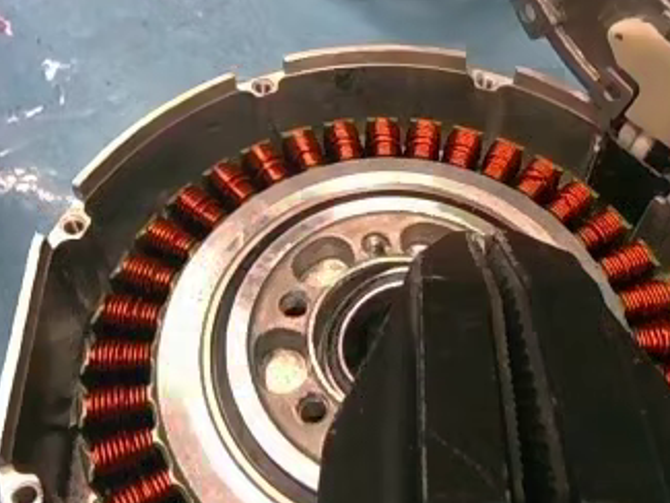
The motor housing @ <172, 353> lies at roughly 11 cm from the camera.
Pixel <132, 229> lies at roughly 12 cm from the camera.
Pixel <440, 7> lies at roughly 18 cm from the camera.
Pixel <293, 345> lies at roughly 11 cm from the camera.
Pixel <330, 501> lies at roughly 7 cm from the camera.
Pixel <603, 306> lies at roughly 8 cm from the camera.
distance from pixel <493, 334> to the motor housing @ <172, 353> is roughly 5 cm
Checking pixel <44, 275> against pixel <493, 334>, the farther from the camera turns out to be pixel <44, 275>.
